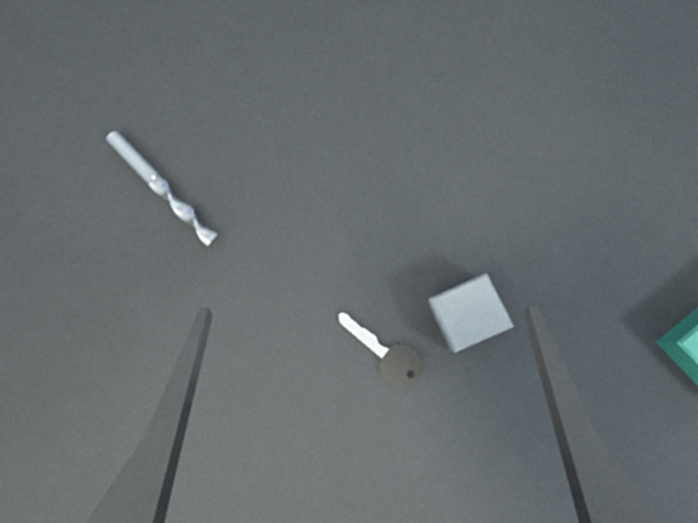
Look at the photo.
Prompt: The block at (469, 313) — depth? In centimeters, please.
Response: Approx. 21.7 centimeters

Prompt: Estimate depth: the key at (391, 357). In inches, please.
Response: Approx. 9.4 inches

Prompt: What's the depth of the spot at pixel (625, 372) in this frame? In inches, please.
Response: Approx. 8.9 inches

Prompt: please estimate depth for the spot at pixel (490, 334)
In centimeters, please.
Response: Approx. 21.4 centimeters

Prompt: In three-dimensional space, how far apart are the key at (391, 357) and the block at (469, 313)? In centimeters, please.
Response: Approx. 4.8 centimeters

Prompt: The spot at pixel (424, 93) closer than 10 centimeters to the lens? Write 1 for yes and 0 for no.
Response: 0

